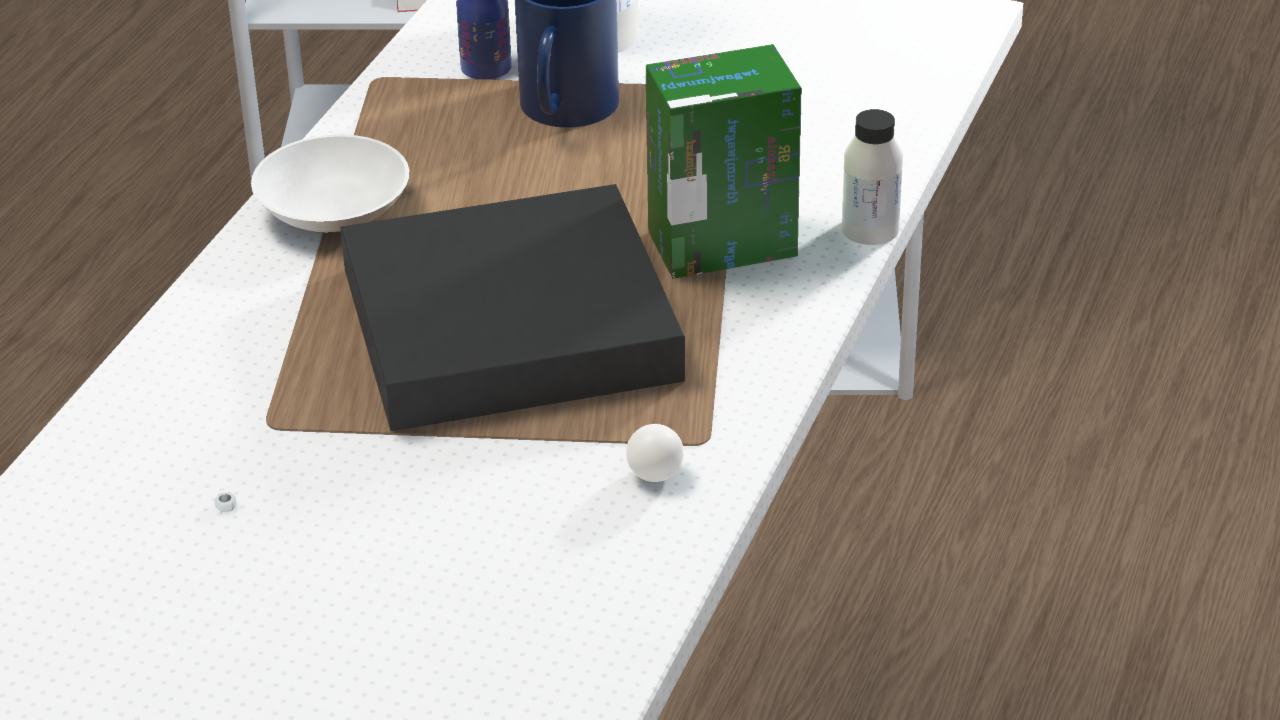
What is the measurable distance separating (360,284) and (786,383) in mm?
322

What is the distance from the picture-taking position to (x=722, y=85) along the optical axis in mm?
1908

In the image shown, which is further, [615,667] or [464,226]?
[464,226]

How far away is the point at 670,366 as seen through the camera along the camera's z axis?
1862mm

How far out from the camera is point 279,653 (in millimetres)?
1660

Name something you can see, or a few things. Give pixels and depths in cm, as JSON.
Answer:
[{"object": "nut", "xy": [225, 501], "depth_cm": 178.0}, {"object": "mug", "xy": [567, 60], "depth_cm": 211.2}]

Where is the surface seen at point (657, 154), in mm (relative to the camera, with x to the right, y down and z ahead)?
(13, -155, 1948)

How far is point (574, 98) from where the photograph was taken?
2134 millimetres

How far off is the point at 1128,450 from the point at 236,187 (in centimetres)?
136.3

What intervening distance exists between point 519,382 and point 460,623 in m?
0.223

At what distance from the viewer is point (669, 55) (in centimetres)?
224.5

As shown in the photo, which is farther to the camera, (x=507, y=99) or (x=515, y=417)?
(x=507, y=99)

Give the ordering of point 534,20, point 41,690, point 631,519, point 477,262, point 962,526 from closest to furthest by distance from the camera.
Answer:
1. point 41,690
2. point 631,519
3. point 477,262
4. point 534,20
5. point 962,526

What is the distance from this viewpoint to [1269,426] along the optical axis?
330.5cm

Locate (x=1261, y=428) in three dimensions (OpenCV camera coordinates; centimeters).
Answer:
(79.3, 8.7, 330.2)

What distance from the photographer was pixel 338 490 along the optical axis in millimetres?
1787

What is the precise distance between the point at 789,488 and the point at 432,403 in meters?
1.441

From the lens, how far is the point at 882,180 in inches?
77.79
